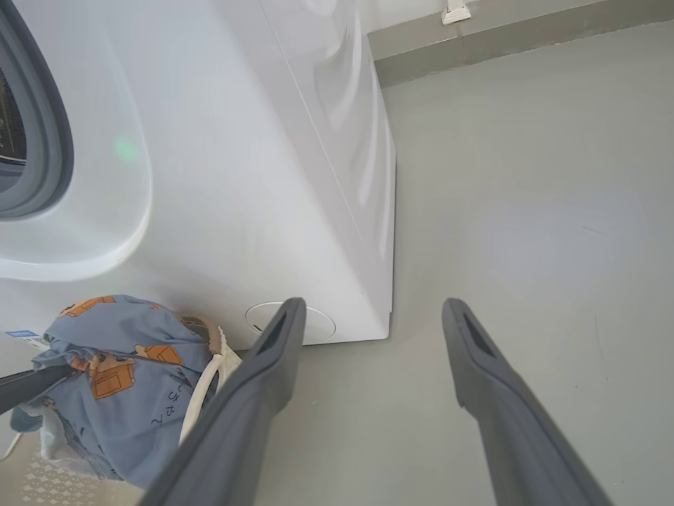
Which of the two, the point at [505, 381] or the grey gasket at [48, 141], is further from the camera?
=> grey gasket at [48, 141]
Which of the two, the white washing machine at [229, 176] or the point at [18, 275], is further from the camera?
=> point at [18, 275]
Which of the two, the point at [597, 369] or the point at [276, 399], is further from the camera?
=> point at [597, 369]
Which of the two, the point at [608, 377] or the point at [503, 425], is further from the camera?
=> point at [608, 377]
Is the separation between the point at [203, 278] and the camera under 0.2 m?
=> No
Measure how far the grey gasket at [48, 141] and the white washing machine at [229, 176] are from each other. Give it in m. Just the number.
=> 0.143
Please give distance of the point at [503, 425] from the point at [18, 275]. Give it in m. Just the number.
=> 0.510
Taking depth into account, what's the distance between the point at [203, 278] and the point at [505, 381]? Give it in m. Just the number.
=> 0.332
